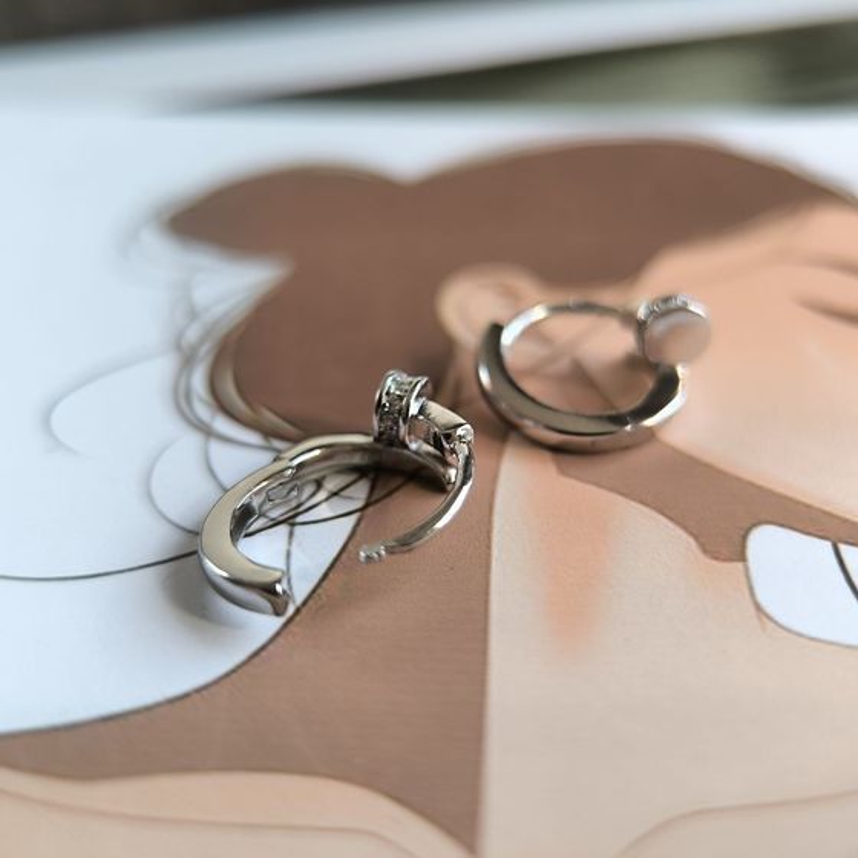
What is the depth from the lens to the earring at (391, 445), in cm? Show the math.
Edge pixels: (218, 594), (462, 417)
Real span across the view ≈ 2.1 cm
Span in the image = √((462 - 218)² + (594 - 417)²) = 301 px
Focal length ≈ 790 px
Distance = focal length · real span / span in the image = 790 · 2.1 / 301 = 5.5 cm
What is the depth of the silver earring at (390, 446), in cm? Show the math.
Edge pixels: (217, 593), (461, 416)
Real span across the view ≈ 2.1 cm
Span in the image = √((461 - 217)² + (593 - 416)²) = 301 px
Distance = focal length · real span / span in the image = 790 · 2.1 / 301 = 5.5 cm
